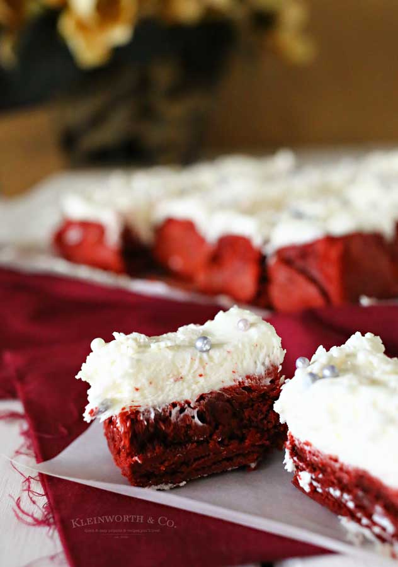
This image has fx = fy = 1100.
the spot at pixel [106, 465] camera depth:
28.9 centimeters
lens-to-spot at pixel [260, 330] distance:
28.2 centimeters
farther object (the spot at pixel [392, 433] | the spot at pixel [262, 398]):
the spot at pixel [262, 398]
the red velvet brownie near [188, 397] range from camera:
27.6 centimeters
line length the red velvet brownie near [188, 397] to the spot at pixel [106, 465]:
3.2 centimeters
